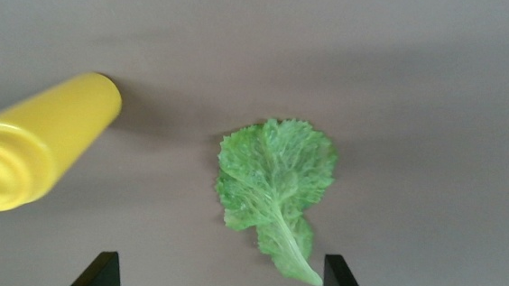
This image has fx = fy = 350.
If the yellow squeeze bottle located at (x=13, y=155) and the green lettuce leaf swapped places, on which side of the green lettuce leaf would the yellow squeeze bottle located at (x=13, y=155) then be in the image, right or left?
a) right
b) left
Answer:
a)
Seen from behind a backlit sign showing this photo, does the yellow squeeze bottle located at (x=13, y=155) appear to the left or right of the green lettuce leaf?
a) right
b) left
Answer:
a)
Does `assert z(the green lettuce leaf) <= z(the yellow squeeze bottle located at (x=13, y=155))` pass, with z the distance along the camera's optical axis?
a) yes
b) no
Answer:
b)
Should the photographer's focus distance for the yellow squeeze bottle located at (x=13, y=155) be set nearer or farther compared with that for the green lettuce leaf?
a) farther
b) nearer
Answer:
b)
